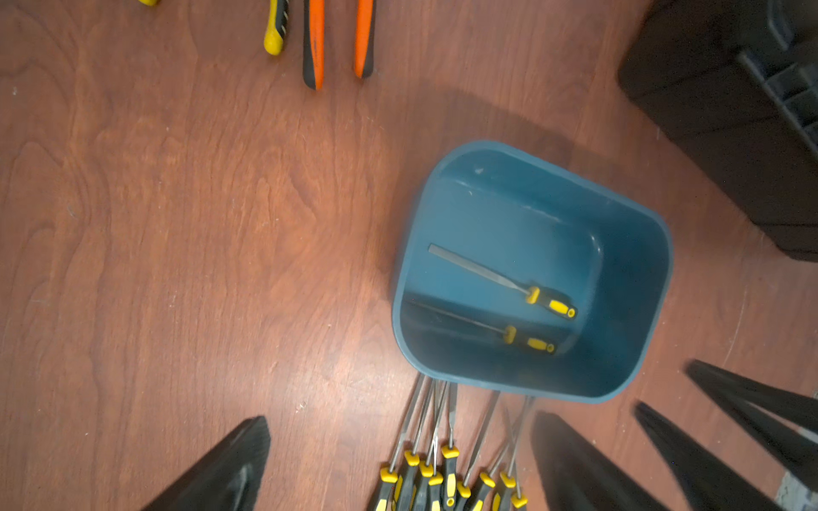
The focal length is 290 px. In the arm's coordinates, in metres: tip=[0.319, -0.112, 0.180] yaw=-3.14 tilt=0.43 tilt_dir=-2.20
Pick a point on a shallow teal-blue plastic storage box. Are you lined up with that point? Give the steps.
Shallow teal-blue plastic storage box: at (504, 208)
Where the gripper would land: (354, 295)
Gap right in the picture: about 0.146 m
Gap up in the picture: about 0.074 m
Picture right, in the arm's axes = (cos(yaw), sin(yaw)) = (cos(-3.14), sin(-3.14)) = (-1.000, -0.002)
Picture up, in the arm's axes = (-sin(yaw), cos(yaw)) = (0.002, -1.000)
Move = gap right * picture right + gap up * picture up = 0.146 * (-1.000, -0.002) + 0.074 * (0.002, -1.000) = (-0.146, -0.074) m
Target = tip + move = (0.319, -0.112) + (-0.146, -0.074) = (0.173, -0.186) m
Length of the move = sqrt((-0.146)^2 + (-0.074)^2) = 0.164 m
Lined up (within 0.02 m)? 0.164 >= 0.02, so no
